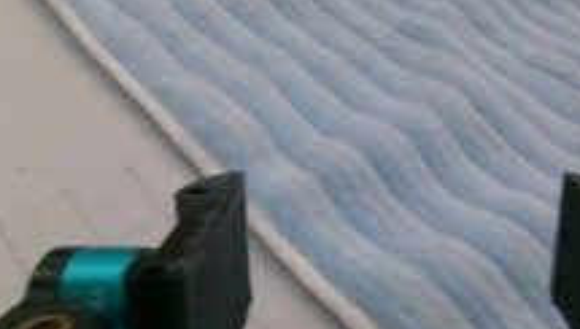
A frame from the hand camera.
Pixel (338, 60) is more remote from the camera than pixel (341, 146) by 4.1 cm.
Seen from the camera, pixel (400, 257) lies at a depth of 17.0 cm.
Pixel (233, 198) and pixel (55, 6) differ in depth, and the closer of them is pixel (233, 198).
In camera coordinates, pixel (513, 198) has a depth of 19.3 cm.
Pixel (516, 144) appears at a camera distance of 21.4 cm.
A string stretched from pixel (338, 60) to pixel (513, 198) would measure 9.4 cm.
